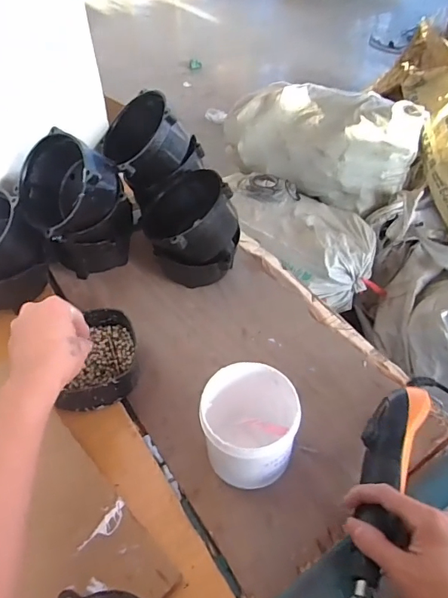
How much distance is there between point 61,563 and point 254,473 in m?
0.20

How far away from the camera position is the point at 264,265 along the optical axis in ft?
2.35

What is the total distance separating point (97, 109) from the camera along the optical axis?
67.4cm

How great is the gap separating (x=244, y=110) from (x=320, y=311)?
1349 millimetres

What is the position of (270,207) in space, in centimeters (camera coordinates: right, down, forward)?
(16.9, -33.1, 164.6)

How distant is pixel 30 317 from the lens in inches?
17.92

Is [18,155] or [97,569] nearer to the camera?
[97,569]

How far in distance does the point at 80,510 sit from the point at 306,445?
252 millimetres

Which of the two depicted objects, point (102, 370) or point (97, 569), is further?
point (102, 370)

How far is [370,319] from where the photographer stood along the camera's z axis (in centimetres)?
157.1

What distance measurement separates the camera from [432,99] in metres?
1.58

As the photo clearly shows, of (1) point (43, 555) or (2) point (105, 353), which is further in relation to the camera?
(2) point (105, 353)

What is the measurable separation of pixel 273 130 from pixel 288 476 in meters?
1.47

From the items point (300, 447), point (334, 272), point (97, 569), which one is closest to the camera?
point (97, 569)

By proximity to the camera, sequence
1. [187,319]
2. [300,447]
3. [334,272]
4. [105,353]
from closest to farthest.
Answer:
[300,447] → [105,353] → [187,319] → [334,272]

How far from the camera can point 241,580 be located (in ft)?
1.44

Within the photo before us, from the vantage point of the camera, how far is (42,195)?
641mm

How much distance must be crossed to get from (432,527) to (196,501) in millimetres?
230

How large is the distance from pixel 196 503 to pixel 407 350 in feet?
3.45

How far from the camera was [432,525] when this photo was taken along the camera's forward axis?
37.5 cm

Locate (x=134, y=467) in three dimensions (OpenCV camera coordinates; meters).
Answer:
(-0.098, 0.185, 0.502)

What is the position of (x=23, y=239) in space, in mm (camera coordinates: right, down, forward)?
(-268, -79, 610)

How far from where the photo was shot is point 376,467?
461 mm
